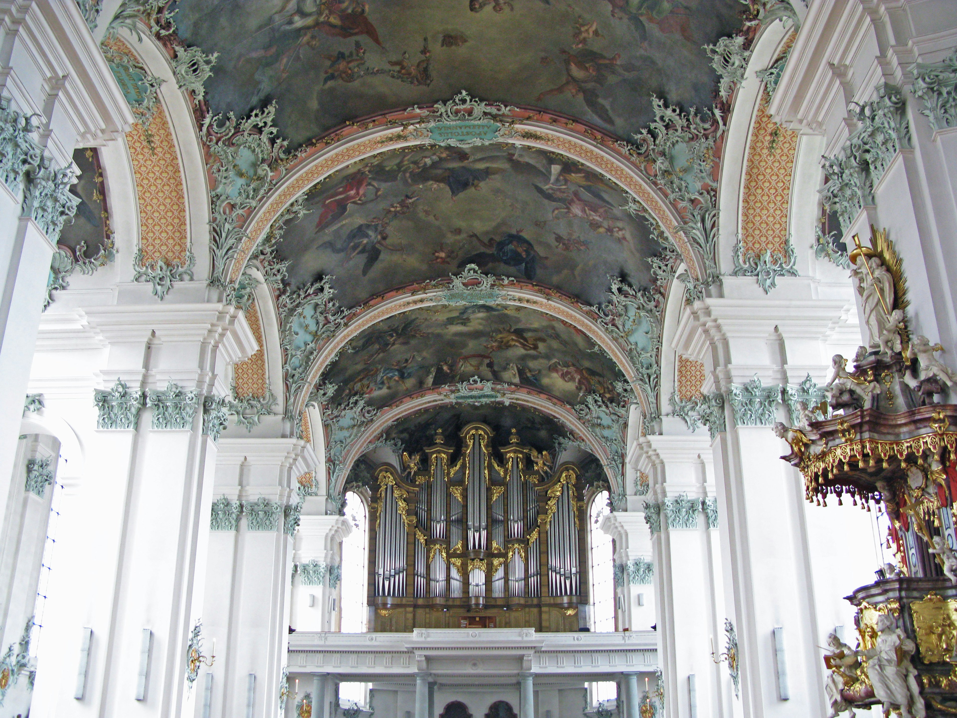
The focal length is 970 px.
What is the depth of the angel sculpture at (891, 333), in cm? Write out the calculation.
Opposite edges: (894, 309), (891, 352)
Physical size ~ 30.0 cm
Apparent size = sqrt((894 - 891)**2 + (352 - 309)**2) = 43 px
Distance = focal length * physical size / apparent size = 970 * 30.0 / 43 = 676.7 cm
